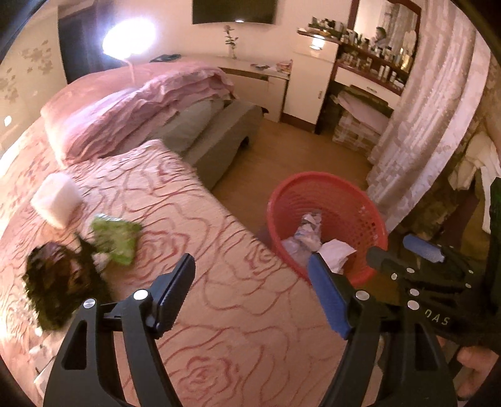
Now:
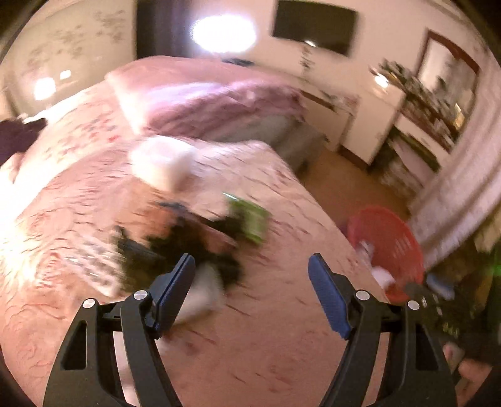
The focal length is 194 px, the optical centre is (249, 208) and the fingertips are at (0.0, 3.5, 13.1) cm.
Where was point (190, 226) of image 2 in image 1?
[47, 268]
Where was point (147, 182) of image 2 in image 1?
[49, 222]
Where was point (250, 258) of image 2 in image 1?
[125, 282]
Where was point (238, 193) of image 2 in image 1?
[117, 209]
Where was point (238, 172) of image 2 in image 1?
[120, 185]
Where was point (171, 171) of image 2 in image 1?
[57, 208]
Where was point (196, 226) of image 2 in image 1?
[55, 264]
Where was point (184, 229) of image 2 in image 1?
[44, 272]
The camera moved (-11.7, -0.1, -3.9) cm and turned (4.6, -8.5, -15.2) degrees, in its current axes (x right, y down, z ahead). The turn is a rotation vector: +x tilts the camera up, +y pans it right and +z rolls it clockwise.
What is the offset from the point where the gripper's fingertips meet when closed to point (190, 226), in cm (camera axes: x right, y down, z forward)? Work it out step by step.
Same point in image 1: (47, 268)
Lens distortion: too large to triangulate
Estimated depth ≈ 15.4 cm
Right of the camera ≈ -4.9 cm
Down from the camera ≈ 1.5 cm
Offset = (right, down, depth) − fingertips = (-4.9, 1.5, 15.4) − (0.0, 3.5, 13.1) = (-4.9, -2.0, 2.3) cm
Would closing now pinch that exact spot? no
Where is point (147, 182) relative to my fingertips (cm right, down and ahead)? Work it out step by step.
Same point in image 1: (49, 222)
Lens distortion: too large to triangulate
Estimated depth ≈ 24.9 cm
Right of the camera ≈ -14.9 cm
Down from the camera ≈ -3.8 cm
Offset = (right, down, depth) − fingertips = (-14.9, -3.8, 24.9) − (0.0, 3.5, 13.1) = (-14.9, -7.3, 11.8) cm
Would closing now pinch that exact spot? no
